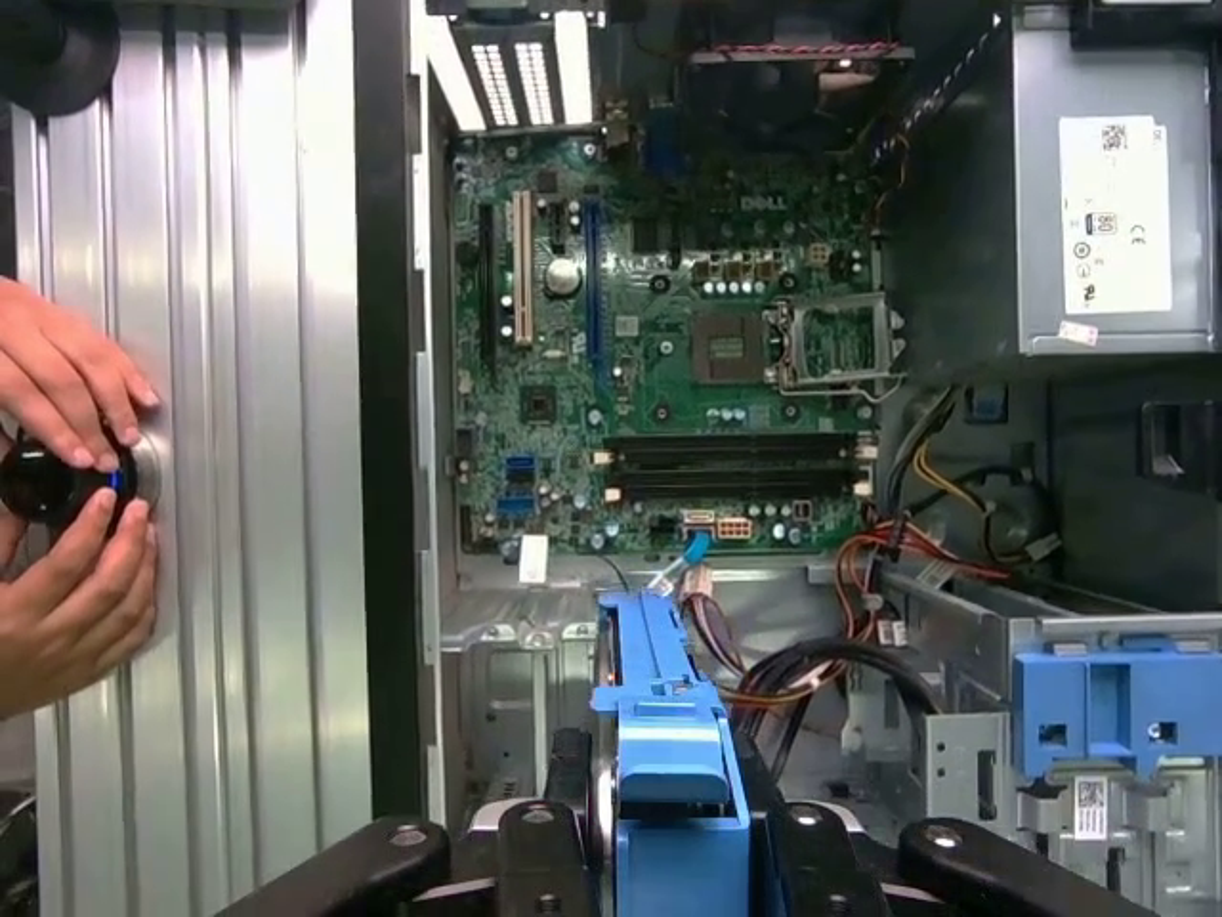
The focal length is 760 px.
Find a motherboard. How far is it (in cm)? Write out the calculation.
Pixel: (676, 344)
Edge pixels: (457, 344), (894, 344)
Size in the image = 894 − 457 = 437 px
Actual size ≈ 24.6 cm
Depth = focal length × actual size ÷ size in the image = 760 × 24.6 ÷ 437 = 42.8 cm
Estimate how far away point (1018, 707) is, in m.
0.290
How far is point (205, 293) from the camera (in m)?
0.459
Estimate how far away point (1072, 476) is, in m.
0.426
